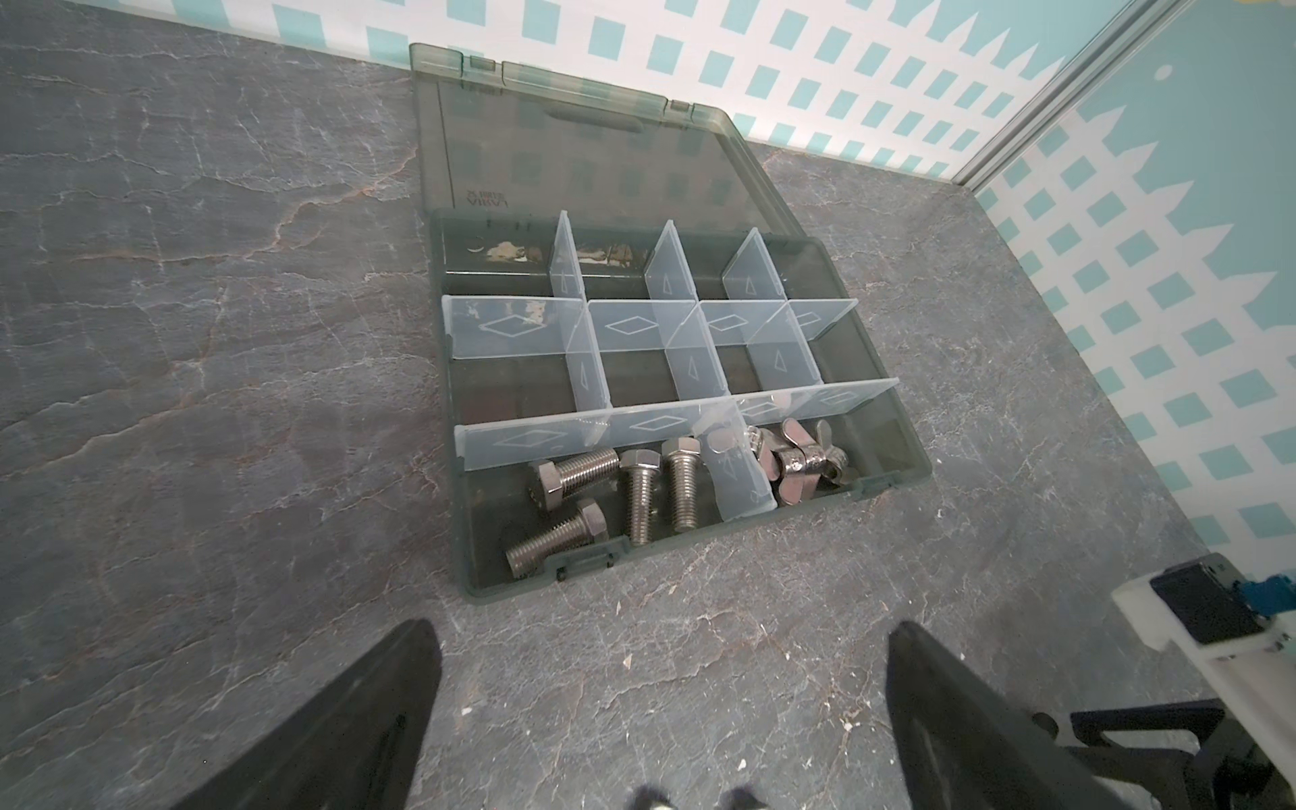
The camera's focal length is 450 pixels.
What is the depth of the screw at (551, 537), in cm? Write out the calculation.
Physical size ≈ 5.0 cm
Edge pixels: (507, 558), (603, 515)
Size in pixels = √((603 - 507)² + (558 - 515)²) = 105 px
Depth = focal length × physical size / size in pixels = 450 × 5.0 / 105 = 21.4 cm
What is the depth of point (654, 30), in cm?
42.5
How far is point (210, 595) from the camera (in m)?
0.19
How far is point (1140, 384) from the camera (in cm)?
55.7
